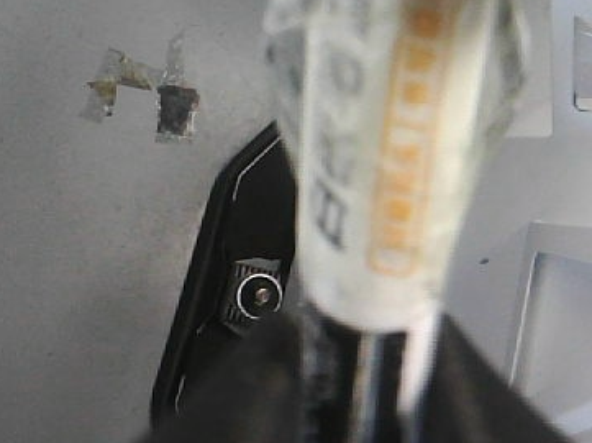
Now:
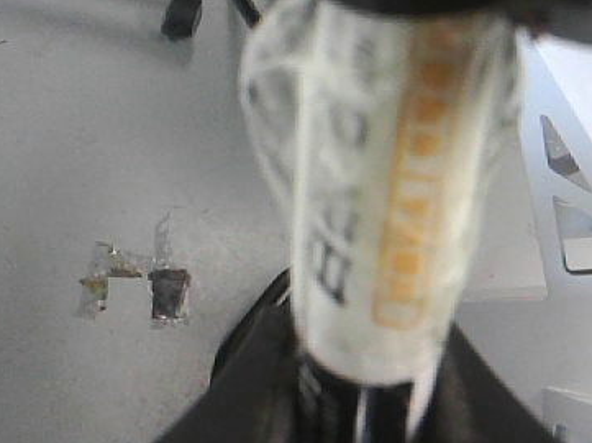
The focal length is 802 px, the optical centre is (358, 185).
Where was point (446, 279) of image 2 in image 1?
moved
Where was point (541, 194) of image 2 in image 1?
[564, 15]
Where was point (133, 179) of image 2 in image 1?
out of view
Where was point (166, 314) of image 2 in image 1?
[171, 129]
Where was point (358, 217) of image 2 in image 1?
moved
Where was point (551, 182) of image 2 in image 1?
[577, 1]
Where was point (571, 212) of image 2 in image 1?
[590, 42]
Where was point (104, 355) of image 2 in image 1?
[106, 159]
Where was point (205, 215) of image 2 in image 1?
[221, 37]
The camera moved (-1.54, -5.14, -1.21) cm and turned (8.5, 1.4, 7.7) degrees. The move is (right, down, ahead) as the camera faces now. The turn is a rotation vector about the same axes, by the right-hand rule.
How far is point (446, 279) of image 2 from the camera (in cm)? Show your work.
Same point in image 1: it moved, so can't triangulate
Depth ≈ 8.1 cm
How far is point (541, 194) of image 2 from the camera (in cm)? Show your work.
Same point in image 1: (564, 15)
Lens distortion: small
Without the rotation = (564, 15) rotated by (-8.5, -1.4, -7.7) degrees = (523, 113)
Shift in y = 113 - 194 = -81 px
Pixels from centre = 113 - 185 = -72 px
Depth = (focal length · move down - pixels from centre · move ahead) / shift = (802 · (-5.14) - (-72) · (-1.21)) / (-81) = (-4122.28 - 87.12) / (-81) = -4209.4 / (-81) = 52.0 cm
